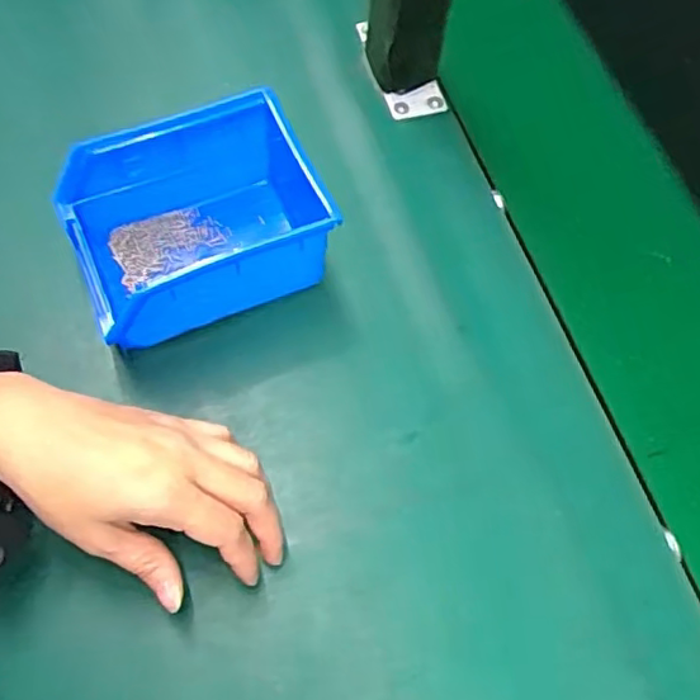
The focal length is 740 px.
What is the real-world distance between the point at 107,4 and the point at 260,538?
49.1cm

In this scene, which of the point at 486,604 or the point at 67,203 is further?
the point at 67,203

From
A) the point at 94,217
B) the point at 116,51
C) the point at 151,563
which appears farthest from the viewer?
the point at 116,51

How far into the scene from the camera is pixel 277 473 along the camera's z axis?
0.407 metres

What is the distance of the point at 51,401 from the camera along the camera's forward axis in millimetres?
340

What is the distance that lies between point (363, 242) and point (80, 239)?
175 mm

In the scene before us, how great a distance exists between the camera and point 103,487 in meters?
0.322

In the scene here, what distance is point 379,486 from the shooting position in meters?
0.407

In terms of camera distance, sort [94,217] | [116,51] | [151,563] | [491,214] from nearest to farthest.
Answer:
[151,563]
[94,217]
[491,214]
[116,51]

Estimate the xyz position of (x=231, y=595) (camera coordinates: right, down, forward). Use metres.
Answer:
(-0.060, 0.125, 0.378)

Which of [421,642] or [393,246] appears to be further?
[393,246]

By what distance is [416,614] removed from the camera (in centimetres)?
37.6

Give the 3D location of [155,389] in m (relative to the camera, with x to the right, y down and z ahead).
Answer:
(-0.111, 0.023, 0.423)

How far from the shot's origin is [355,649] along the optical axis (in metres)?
0.369

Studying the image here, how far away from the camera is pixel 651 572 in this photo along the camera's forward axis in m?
0.384

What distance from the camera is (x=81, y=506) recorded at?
325 millimetres

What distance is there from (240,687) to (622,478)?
23.0cm

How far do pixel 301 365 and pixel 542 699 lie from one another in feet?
0.709

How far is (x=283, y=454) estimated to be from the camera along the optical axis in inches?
16.21

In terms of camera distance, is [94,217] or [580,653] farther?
[94,217]

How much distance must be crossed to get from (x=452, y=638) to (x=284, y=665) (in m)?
0.084

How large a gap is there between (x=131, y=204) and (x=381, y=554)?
0.256 m

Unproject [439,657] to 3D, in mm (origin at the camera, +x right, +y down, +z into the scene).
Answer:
(44, 152, 367)
